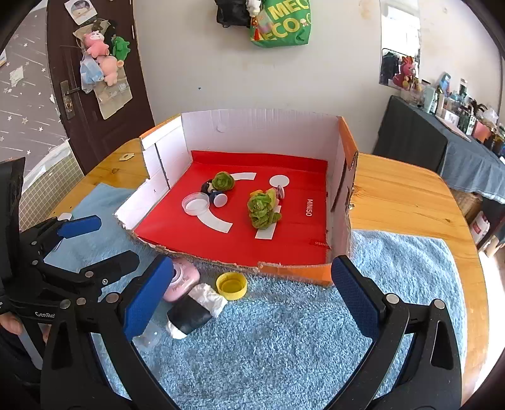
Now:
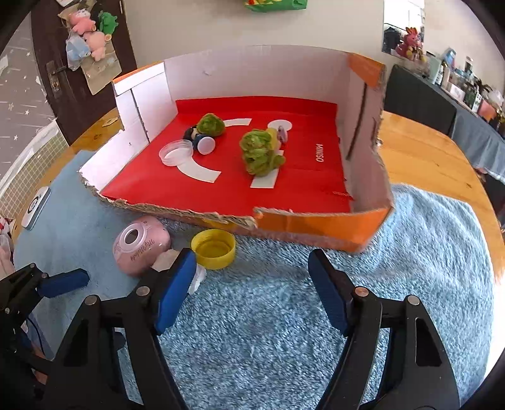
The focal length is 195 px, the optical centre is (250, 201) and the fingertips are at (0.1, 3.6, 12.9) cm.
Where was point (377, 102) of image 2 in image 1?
[350, 177]
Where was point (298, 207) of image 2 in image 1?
[286, 260]
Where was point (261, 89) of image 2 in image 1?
[265, 147]
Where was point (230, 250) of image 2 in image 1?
[242, 288]
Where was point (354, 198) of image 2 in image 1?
[331, 248]
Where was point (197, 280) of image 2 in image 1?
[220, 306]
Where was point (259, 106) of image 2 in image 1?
[263, 161]
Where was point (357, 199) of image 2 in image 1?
[333, 249]
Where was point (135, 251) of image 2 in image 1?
[176, 284]
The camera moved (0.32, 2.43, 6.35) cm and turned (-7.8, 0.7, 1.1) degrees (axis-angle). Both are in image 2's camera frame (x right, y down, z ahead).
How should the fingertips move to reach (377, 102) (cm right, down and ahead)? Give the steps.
Match in image 1: (350, 177)
Lens distortion: too large to triangulate
Estimated depth ≈ 11.0 cm
Right of the camera ≈ 9.5 cm
Down from the camera ≈ -7.5 cm
Offset = (right, down, depth) − fingertips = (9.5, -7.5, 11.0) − (0.1, 3.6, 12.9) = (9.4, -11.1, -1.9) cm
Is that point where the fingertips would close? no
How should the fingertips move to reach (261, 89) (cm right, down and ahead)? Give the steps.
Match in image 1: (265, 147)
Lens distortion: too large to triangulate
Estimated depth ≈ 24.2 cm
Right of the camera ≈ 1.5 cm
Down from the camera ≈ -15.9 cm
Offset = (right, down, depth) − fingertips = (1.5, -15.9, 24.2) − (0.1, 3.6, 12.9) = (1.4, -19.5, 11.3) cm
Is that point where the fingertips would close? no
